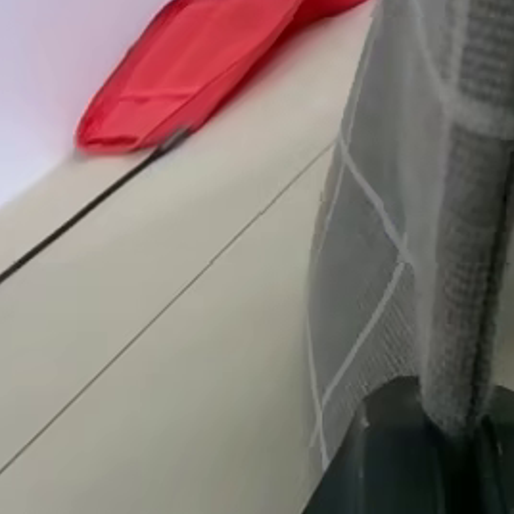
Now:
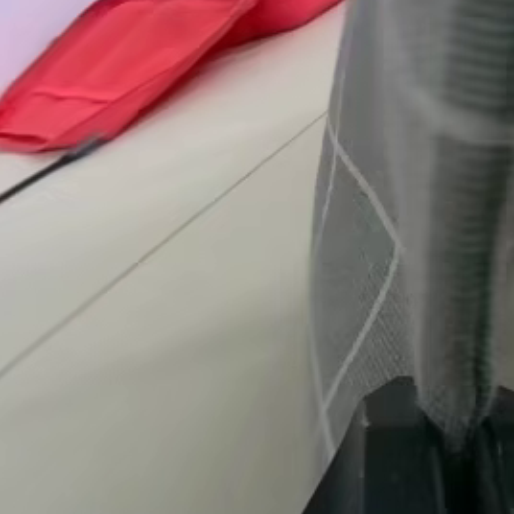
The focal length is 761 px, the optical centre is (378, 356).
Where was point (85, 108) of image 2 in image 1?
[169, 104]
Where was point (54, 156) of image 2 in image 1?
[146, 152]
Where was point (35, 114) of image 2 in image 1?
[123, 117]
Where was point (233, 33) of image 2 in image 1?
[299, 15]
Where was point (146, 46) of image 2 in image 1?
[219, 40]
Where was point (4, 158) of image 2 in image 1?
[100, 161]
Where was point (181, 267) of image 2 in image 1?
[279, 229]
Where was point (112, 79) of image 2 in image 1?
[191, 74]
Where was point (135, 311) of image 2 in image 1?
[243, 272]
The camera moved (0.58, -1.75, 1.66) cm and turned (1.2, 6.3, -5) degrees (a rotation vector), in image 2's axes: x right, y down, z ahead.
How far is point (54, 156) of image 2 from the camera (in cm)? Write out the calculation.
Match in image 1: (146, 152)
Lens distortion: small
Without the rotation = (146, 152) rotated by (-1.2, -6.3, 5) degrees = (72, 138)
Shift in x = 72 - 54 = 18 px
Pixels from centre = 72 - 378 = -306 px
Depth = (focal length × move right - pixels from centre × move ahead) / shift = (761 × 0.58 - (-306) × 1.66) / 18 = (441.38 - (-507.96)) / 18 = 949.34 / 18 = 52.7 cm
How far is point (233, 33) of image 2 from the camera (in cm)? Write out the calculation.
Match in image 1: (299, 15)
Lens distortion: small
Without the rotation = (299, 15) rotated by (-1.2, -6.3, 5) degrees = (244, 20)
Shift in y = 20 - 33 = -13 px
Pixels from centre = 20 - 356 = -336 px
Depth = (focal length × move down - pixels from centre × move ahead) / shift = (761 × (-1.75) - (-336) × 1.66) / (-13) = (-1331.75 - (-557.76)) / (-13) = -773.99 / (-13) = 59.5 cm
